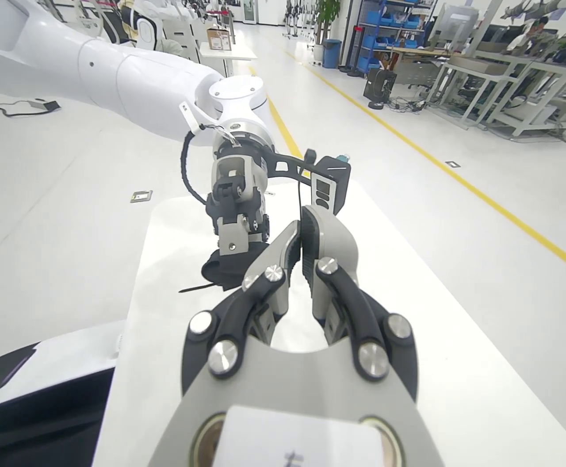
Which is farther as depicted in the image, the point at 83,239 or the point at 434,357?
the point at 83,239

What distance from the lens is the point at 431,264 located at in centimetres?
125.8

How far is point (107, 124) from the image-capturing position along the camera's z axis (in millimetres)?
2153

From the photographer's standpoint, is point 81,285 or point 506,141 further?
point 506,141

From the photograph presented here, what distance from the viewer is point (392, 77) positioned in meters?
3.180

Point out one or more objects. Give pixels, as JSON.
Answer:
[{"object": "zip tie", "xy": [193, 289]}]

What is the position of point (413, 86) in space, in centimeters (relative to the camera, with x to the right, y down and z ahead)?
(218.2, -254.2, 378.6)

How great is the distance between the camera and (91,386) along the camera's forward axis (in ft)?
1.571

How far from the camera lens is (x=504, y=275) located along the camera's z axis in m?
1.243

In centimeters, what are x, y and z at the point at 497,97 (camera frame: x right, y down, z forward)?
(279.2, -171.1, 279.0)

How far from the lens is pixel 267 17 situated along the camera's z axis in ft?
18.438

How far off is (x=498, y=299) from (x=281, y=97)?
361.2 centimetres

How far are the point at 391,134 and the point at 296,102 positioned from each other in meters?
1.589

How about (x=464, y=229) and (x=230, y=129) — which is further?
(x=464, y=229)

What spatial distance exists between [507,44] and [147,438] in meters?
4.929

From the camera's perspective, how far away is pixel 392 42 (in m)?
3.907

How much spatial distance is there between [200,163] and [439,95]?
4.093 meters

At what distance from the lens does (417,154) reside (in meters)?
2.267
